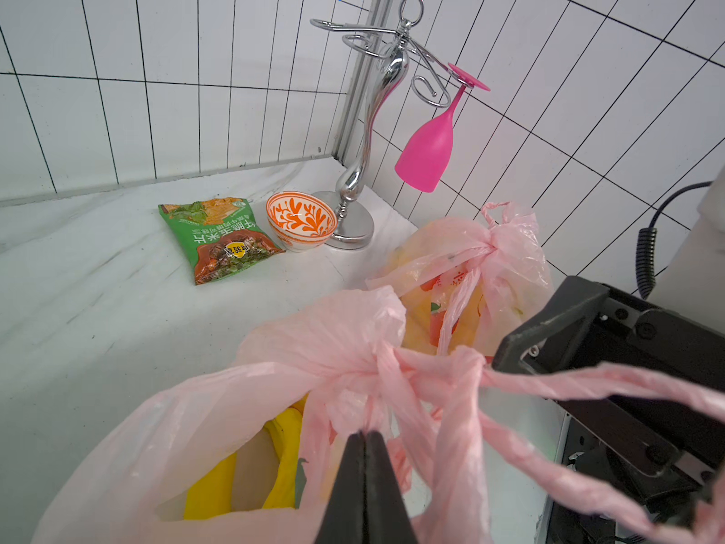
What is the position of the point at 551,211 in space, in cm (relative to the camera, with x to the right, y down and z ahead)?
(35.8, -10.8, 58.8)

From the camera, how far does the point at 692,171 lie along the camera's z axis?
46.3 centimetres

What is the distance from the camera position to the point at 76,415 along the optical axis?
0.26 m

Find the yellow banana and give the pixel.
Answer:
[212,489]

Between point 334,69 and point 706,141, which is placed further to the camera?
point 334,69

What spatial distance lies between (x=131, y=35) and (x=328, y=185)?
0.38m

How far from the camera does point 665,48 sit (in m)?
0.44

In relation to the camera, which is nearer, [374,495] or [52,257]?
[374,495]

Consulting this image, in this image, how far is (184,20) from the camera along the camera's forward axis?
0.44 meters

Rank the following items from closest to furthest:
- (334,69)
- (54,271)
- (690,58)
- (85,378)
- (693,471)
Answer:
(693,471) < (85,378) < (54,271) < (690,58) < (334,69)

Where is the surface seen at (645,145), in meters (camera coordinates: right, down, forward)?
(0.440, -0.185, 0.485)

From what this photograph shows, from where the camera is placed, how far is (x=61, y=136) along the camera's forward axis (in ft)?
1.36

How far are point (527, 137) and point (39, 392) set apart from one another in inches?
29.40

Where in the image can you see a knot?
(378, 362)

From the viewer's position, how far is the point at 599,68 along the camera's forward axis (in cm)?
48.8

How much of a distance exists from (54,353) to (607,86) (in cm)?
79.1

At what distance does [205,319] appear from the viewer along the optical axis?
0.37 metres

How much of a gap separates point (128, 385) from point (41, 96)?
1.219 ft

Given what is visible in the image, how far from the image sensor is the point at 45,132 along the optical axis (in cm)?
40.3
